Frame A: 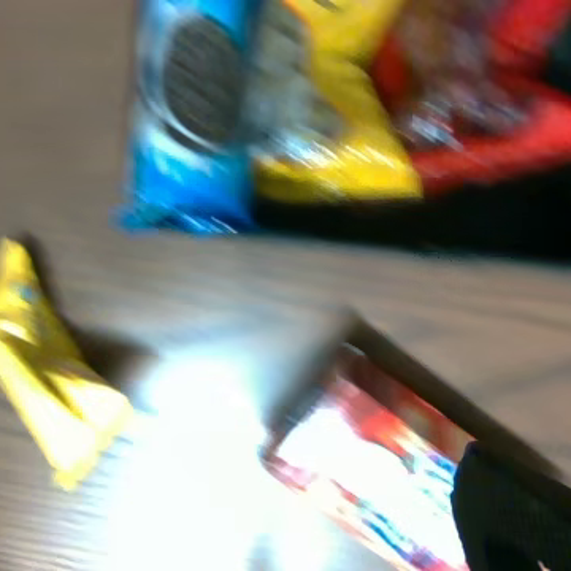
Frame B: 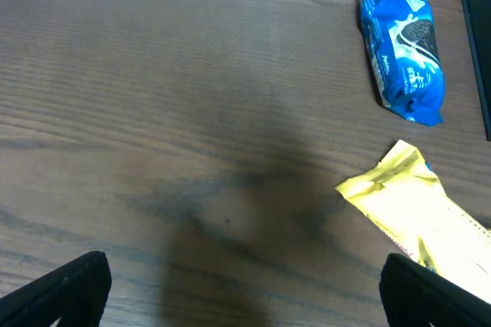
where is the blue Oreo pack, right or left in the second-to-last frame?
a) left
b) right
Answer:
a)
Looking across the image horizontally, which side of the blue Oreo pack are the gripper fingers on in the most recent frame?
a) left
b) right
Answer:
a)
